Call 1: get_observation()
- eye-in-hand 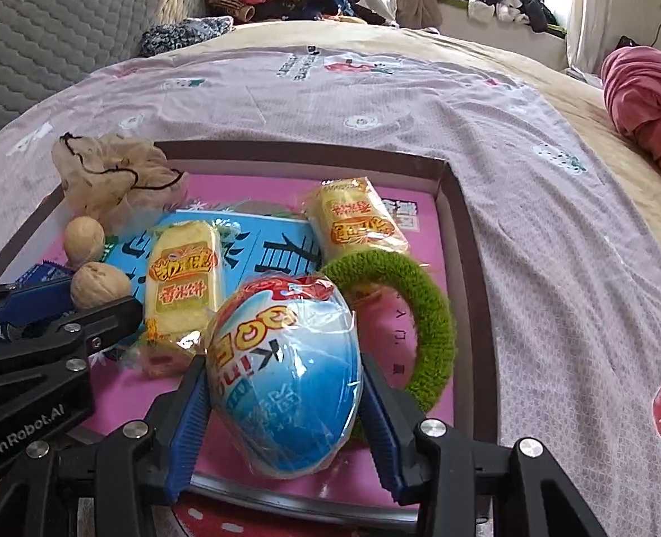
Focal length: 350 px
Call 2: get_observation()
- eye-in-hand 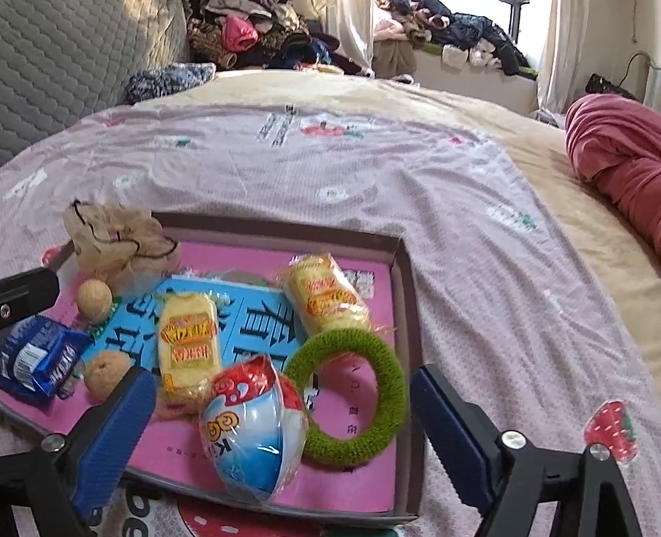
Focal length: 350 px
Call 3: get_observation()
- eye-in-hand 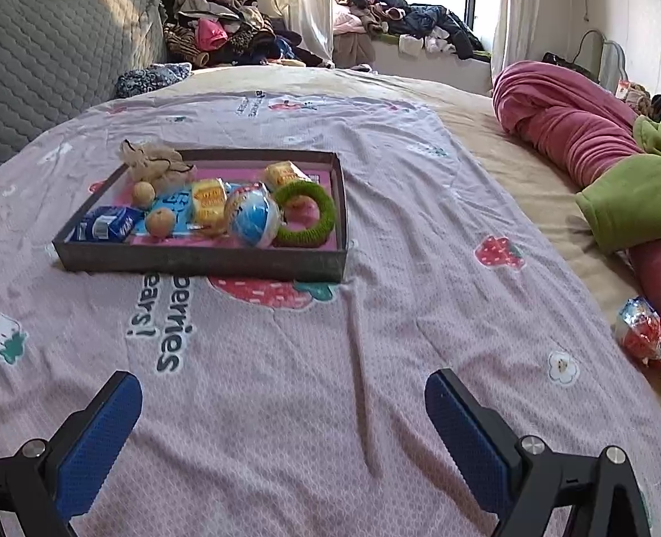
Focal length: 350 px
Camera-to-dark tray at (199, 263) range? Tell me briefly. Approximately 0.291 metres.
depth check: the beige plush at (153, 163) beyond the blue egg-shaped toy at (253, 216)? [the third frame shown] Yes.
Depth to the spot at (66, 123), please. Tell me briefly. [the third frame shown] I'd estimate 0.625 metres.
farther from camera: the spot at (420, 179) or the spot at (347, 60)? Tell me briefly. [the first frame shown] The spot at (347, 60).
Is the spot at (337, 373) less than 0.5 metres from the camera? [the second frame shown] Yes.
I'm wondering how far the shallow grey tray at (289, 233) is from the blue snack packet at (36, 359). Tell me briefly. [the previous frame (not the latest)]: It's about 0.230 metres.
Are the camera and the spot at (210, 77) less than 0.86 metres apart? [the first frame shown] Yes.
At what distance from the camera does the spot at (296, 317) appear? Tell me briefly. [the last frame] Close to 0.265 metres.
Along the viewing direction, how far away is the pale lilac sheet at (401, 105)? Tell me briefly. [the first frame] 0.358 metres.
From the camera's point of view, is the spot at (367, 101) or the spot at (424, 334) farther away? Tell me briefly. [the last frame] The spot at (367, 101) sits farther back.
